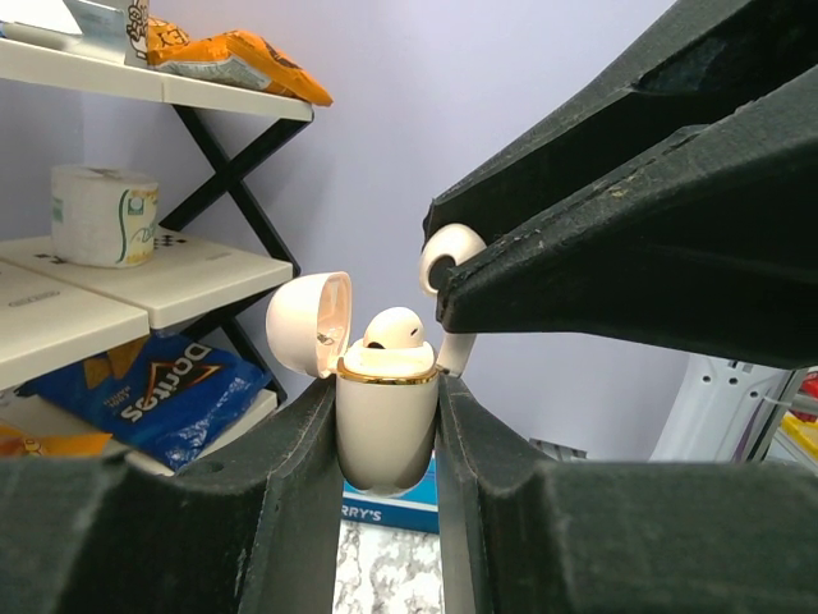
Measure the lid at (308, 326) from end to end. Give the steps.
Actual size ≈ 2.5 cm
Endpoints: (308, 275), (308, 374)
Size in pixels = 374 − 275 = 99 px
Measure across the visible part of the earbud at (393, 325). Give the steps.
Actual size ≈ 1.1 cm
Endpoints: (393, 307), (393, 348)
Size in pixels = 348 − 307 = 41 px
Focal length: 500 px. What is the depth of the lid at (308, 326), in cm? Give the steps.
Depth = focal length × actual size / size in pixels = 500 × 2.5 / 99 = 12.6 cm
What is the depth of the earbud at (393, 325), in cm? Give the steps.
Depth = focal length × actual size / size in pixels = 500 × 1.1 / 41 = 13.4 cm
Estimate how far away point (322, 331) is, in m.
0.127
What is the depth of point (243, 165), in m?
0.659
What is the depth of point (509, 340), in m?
0.751
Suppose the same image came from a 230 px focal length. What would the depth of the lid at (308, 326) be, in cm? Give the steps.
Depth = focal length × actual size / size in pixels = 230 × 2.5 / 99 = 5.8 cm
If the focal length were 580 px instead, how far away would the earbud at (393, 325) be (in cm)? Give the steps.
Depth = focal length × actual size / size in pixels = 580 × 1.1 / 41 = 15.6 cm
